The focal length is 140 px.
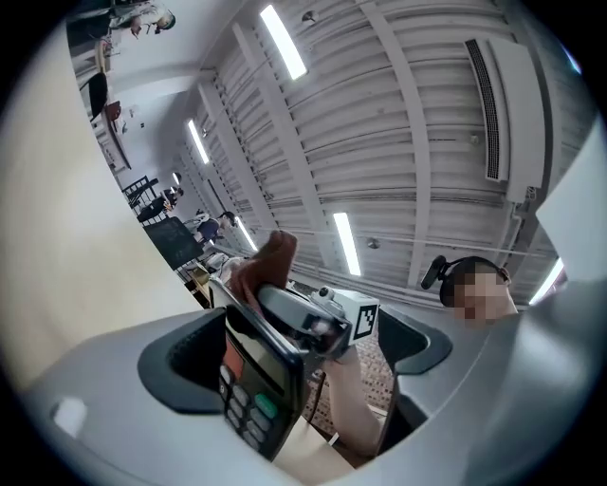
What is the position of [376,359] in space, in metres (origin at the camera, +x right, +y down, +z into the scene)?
(1.236, 1.983, 1.823)

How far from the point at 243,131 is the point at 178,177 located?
11.206 feet

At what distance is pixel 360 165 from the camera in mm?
1879

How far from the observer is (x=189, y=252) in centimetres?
101.0

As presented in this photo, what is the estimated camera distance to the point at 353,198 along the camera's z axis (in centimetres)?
229.1

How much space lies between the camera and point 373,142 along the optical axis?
5.202 ft

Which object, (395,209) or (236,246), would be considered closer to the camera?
(395,209)

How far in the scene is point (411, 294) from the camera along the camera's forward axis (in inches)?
84.58

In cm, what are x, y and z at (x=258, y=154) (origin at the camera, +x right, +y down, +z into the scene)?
(-96.4, -191.9, 282.3)

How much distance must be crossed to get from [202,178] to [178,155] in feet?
4.96

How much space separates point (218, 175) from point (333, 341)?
213.92 inches

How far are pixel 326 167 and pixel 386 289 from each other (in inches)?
99.73

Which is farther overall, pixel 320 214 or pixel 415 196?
pixel 320 214

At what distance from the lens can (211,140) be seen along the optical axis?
3.30 meters

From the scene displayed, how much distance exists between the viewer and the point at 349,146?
1799 millimetres

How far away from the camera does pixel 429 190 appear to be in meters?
1.31

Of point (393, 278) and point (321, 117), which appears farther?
point (393, 278)
